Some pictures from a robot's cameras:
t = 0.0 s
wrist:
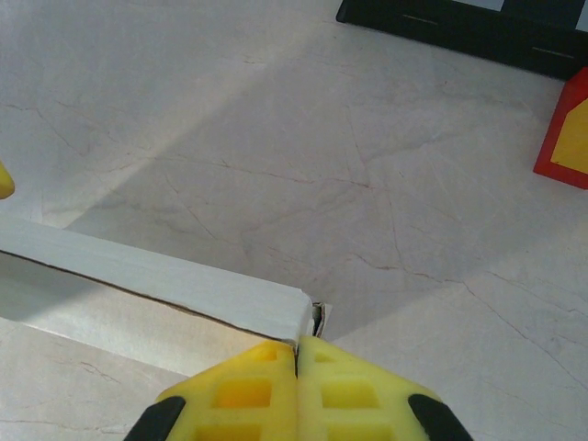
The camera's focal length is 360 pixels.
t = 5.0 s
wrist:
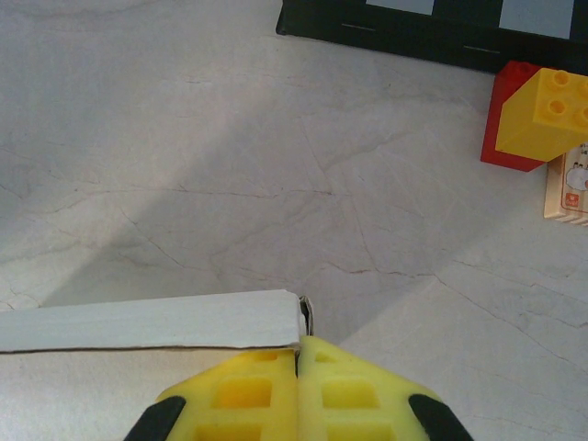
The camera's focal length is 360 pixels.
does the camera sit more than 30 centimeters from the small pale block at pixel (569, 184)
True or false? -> false
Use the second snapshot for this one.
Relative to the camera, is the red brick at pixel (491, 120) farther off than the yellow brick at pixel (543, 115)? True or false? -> true
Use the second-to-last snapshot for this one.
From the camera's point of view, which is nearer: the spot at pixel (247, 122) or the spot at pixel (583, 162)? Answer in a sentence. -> Of the spot at pixel (583, 162) and the spot at pixel (247, 122), the one nearer the lens is the spot at pixel (583, 162).
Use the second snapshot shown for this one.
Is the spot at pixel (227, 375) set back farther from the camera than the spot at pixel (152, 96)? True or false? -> false
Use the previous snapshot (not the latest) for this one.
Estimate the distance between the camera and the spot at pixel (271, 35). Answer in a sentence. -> The depth at the spot at pixel (271, 35) is 26.5 centimeters.
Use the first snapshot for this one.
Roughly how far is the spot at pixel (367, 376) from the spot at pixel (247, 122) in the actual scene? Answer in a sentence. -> The actual distance between the spot at pixel (367, 376) and the spot at pixel (247, 122) is close to 21.5 centimeters.
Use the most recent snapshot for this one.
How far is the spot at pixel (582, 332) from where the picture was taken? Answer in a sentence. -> The estimated depth of the spot at pixel (582, 332) from the camera is 21.5 centimeters.
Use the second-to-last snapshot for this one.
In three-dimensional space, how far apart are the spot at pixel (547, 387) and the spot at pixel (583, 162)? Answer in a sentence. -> Measured in 3D, the distance from the spot at pixel (547, 387) to the spot at pixel (583, 162) is 12.6 centimeters.
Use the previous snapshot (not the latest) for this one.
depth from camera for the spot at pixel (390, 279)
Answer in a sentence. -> The z-distance from the camera to the spot at pixel (390, 279) is 22.3 centimeters.
